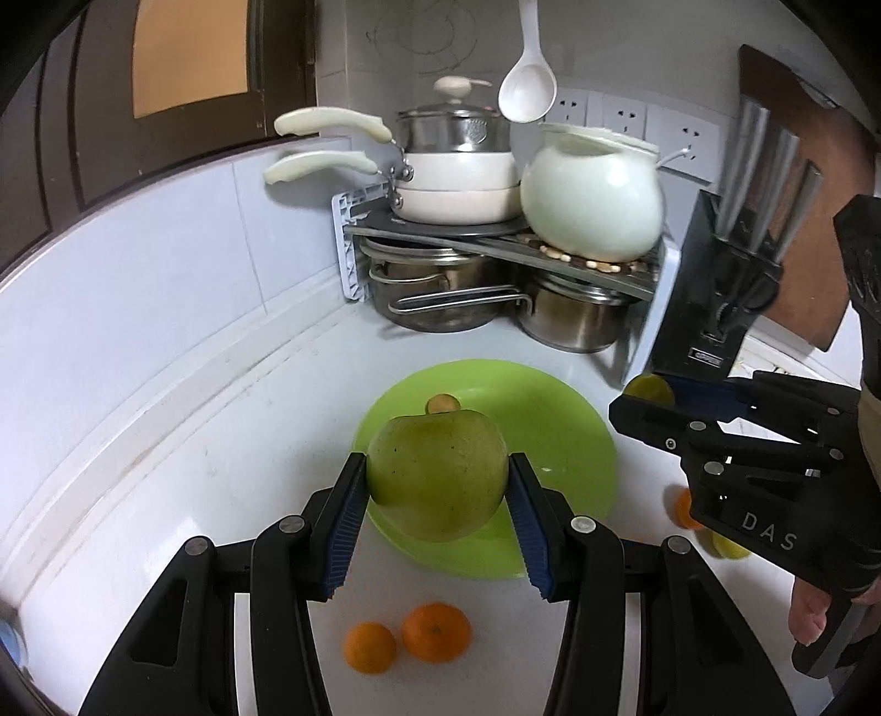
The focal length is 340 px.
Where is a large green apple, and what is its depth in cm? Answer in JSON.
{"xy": [438, 477], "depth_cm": 9.5}
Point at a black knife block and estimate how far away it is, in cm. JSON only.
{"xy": [711, 314], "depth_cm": 25.2}
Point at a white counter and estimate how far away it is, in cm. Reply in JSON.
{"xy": [182, 468], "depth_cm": 25.9}
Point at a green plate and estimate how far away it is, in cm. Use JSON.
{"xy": [573, 435], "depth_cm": 28.2}
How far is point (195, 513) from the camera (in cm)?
22.6
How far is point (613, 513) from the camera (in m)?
0.232
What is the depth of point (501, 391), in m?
0.330
